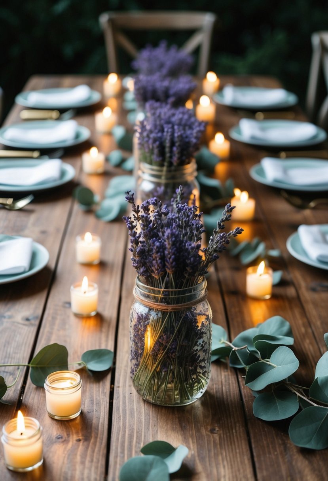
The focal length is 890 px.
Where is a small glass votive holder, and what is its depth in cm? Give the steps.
Location: (63, 394)
Edges: (63, 371), (63, 420)
Size in pixels = 420 - 371 = 49 px
Actual size ≈ 6.8 cm
Depth = focal length × actual size / size in pixels = 890 × 6.8 / 49 = 123.5 cm
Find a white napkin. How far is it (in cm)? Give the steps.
Location: (278, 131)
Edges: (240, 128), (316, 132)
Size in pixels = √((316 - 240)² + (132 - 128)²) = 76 px
Actual size ≈ 18.8 cm
Depth = focal length × actual size / size in pixels = 890 × 18.8 / 76 = 220.2 cm
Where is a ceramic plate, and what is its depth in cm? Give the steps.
Location: (278, 142)
Edges: (229, 134), (326, 136)
Size in pixels = √((326 - 229)² + (136 - 134)²) = 97 px
Actual size ≈ 24.0 cm
Depth = focal length × actual size / size in pixels = 890 × 24.0 / 97 = 220.2 cm
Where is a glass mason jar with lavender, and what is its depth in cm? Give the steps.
Location: (170, 343)
Edges: (170, 289), (171, 405)
Size in pixels = √((171 - 170)² + (405 - 289)²) = 116 px
Actual size ≈ 16.1 cm
Depth = focal length × actual size / size in pixels = 890 × 16.1 / 116 = 123.5 cm
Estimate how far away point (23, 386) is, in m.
1.29
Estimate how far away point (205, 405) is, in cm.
127.0
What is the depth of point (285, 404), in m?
1.24
